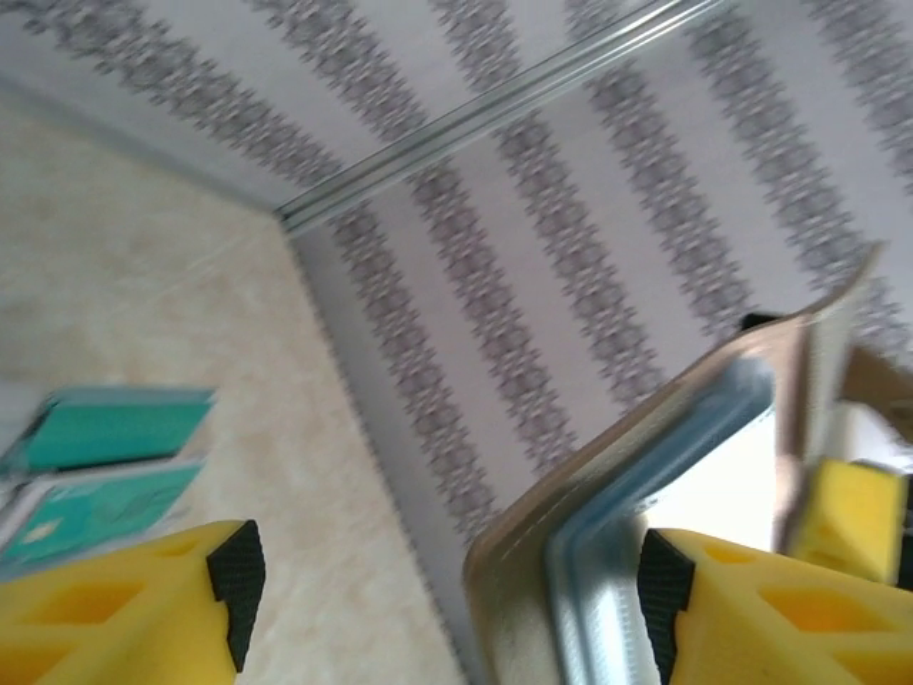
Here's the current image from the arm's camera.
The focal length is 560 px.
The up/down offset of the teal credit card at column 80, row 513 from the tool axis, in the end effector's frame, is 9.3 centimetres down.
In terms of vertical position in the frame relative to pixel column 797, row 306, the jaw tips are further down.
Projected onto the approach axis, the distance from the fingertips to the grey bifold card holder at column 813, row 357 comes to 4.8 centimetres.
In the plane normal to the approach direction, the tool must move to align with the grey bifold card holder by 8.5 centimetres right and 1.2 centimetres up.
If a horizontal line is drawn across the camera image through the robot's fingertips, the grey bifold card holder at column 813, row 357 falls above it.
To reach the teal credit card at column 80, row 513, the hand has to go left.
